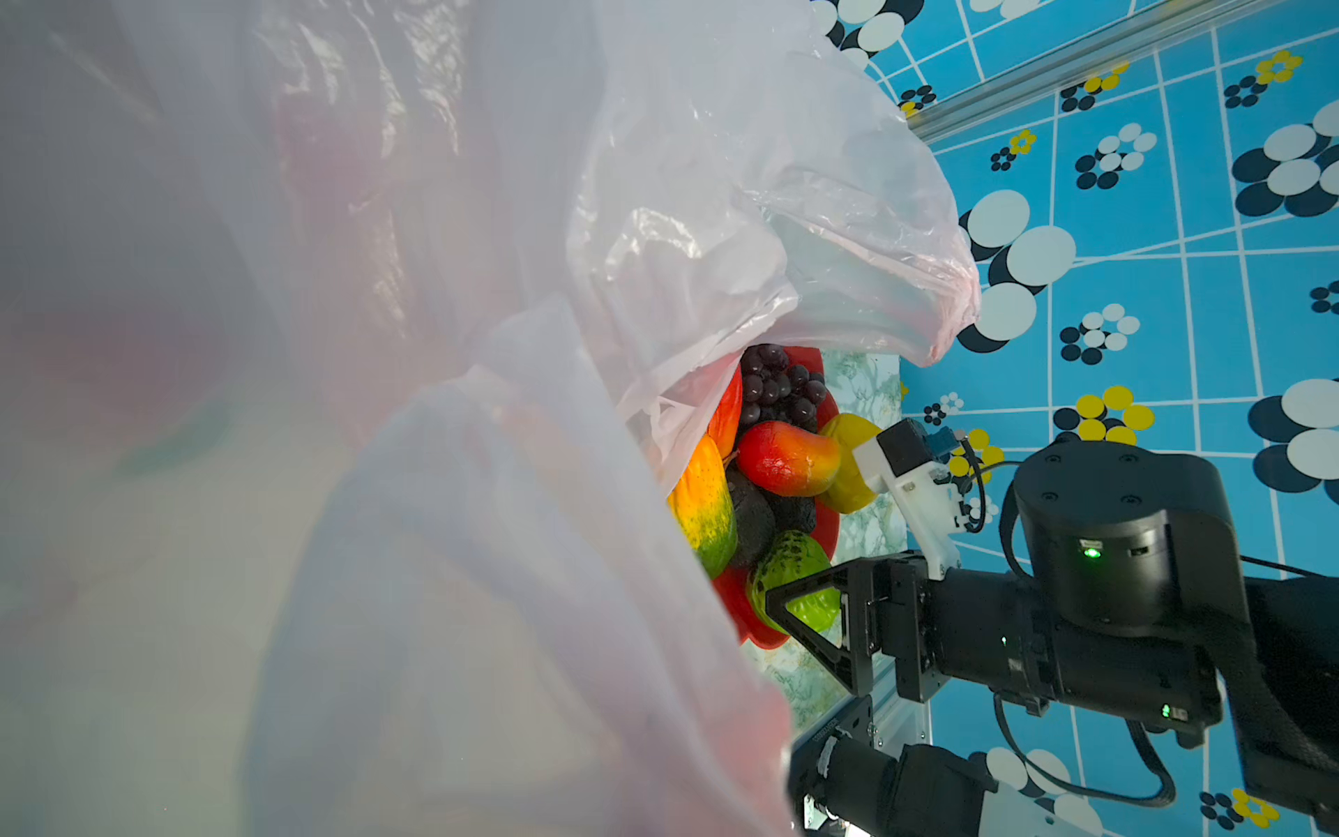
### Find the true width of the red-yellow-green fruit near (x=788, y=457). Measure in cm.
4.8

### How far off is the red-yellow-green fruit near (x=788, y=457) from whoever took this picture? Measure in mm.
335

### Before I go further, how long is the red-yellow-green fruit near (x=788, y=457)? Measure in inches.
3.0

